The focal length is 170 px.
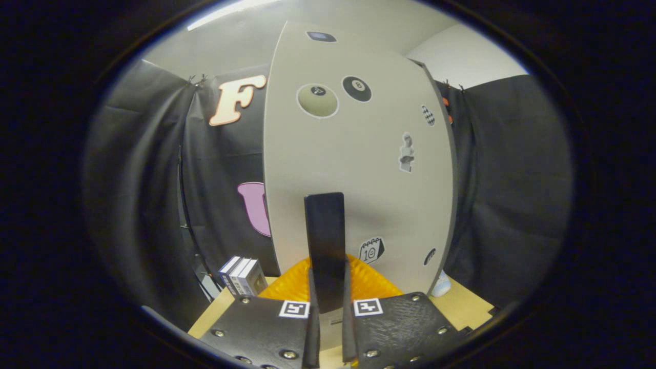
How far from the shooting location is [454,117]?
0.364 m

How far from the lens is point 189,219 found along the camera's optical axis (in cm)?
31.9

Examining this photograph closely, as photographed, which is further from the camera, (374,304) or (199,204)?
(199,204)

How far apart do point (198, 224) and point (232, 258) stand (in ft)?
0.558

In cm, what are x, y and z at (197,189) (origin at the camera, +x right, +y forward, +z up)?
(-33.4, 32.0, 0.4)

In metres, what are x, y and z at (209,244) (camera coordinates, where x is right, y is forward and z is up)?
(-0.314, 0.328, -0.158)

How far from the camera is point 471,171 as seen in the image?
39.2 cm

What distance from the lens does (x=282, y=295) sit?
7.9 centimetres

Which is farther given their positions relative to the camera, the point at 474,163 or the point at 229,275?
the point at 474,163

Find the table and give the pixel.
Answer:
[461,307]

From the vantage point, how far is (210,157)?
0.317m

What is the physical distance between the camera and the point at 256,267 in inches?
10.36

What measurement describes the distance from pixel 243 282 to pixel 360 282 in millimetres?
227

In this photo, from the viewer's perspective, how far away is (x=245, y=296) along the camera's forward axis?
0.219 ft

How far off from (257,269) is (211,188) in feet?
0.762

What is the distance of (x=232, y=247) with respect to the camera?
338 millimetres

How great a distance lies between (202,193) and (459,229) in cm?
75.3

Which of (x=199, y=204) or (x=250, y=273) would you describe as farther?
(x=199, y=204)
